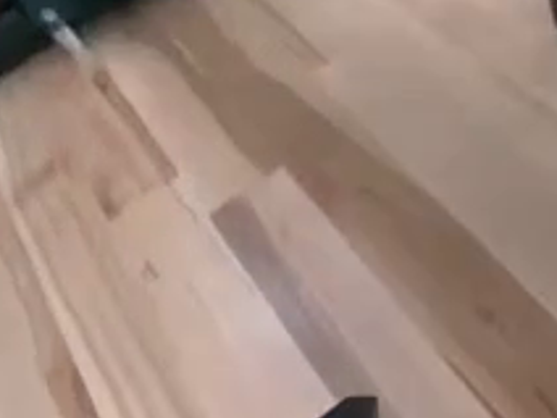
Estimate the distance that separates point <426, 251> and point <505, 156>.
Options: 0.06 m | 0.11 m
0.06 m
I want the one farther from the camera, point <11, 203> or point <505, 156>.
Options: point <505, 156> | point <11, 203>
point <11, 203>
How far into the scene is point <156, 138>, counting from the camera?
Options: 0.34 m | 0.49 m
0.49 m
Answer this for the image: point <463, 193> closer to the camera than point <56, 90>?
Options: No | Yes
Yes
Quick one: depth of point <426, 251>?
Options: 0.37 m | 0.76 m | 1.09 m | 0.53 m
0.37 m
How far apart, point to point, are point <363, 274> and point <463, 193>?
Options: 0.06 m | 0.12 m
0.06 m
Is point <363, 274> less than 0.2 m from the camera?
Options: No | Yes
No
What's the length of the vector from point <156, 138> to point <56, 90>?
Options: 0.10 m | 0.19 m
0.10 m
